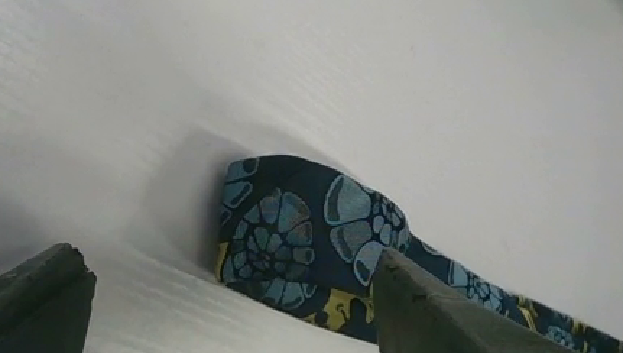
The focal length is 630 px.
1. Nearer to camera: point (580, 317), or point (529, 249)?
point (529, 249)
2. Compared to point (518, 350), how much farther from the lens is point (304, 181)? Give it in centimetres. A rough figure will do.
9
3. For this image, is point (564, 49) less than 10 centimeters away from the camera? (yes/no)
No.
